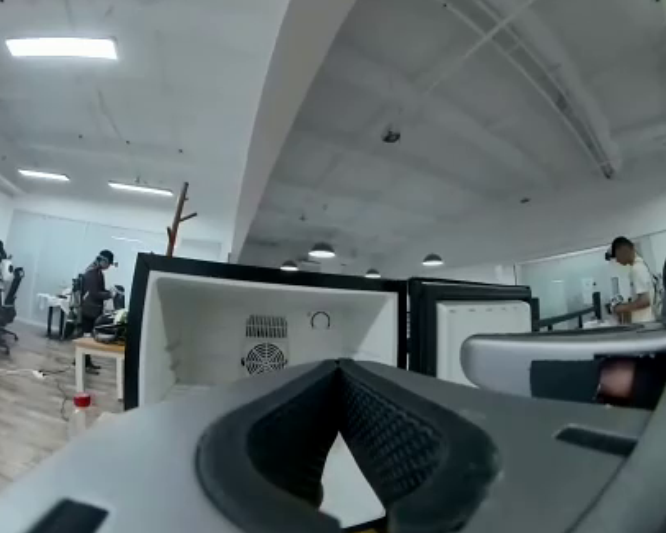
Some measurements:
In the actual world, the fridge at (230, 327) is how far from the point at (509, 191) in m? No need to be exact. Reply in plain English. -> Taking depth into account, the fridge at (230, 327) and the point at (509, 191) are 5.6 metres apart.
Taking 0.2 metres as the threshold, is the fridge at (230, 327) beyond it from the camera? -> Yes
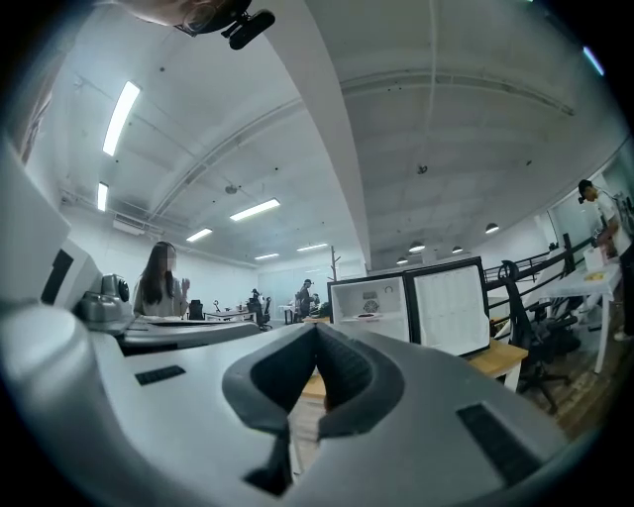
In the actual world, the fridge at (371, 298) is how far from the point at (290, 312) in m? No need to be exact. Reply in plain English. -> Taking depth into account, the fridge at (371, 298) and the point at (290, 312) are 5.3 metres apart.
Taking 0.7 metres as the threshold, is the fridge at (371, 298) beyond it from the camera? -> Yes
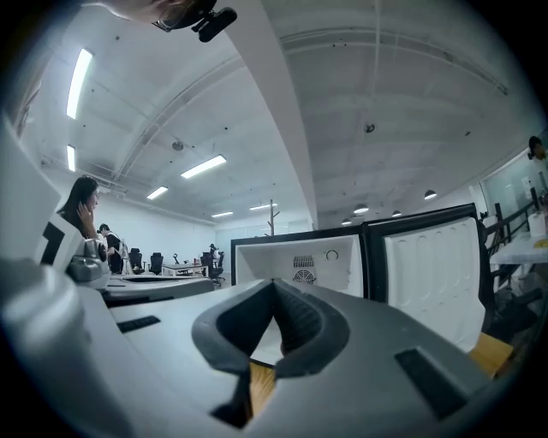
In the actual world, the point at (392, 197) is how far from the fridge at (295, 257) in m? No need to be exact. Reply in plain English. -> Taking depth into account, the point at (392, 197) and the fridge at (295, 257) are 7.0 metres apart.
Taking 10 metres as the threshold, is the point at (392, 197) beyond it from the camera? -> No
